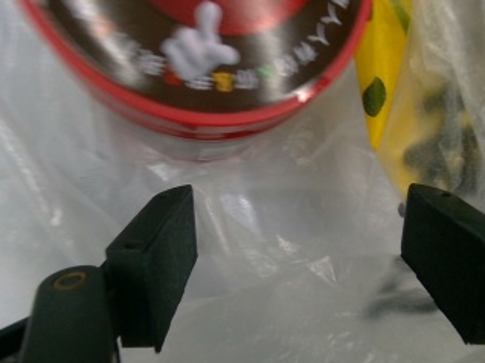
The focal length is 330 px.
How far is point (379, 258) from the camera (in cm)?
15.0
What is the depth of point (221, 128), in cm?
6.0
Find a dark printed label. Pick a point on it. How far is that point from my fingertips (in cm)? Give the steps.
Where the fingertips would meet: pixel (297, 202), depth ≈ 11.2 cm
Dark printed label: pixel (203, 70), depth ≈ 5.5 cm
Forward = object depth - fingertip depth = 5.5 - 11.2 = -5.7 cm
Right of the fingertips ≈ -2.0 cm
Down from the fingertips ≈ -2.5 cm
Straight-line distance = √(forward² + right² + down²) = √((-5.7)² + (-2.0)² + (-2.5)²) = 6.5 cm
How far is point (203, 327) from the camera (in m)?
0.129
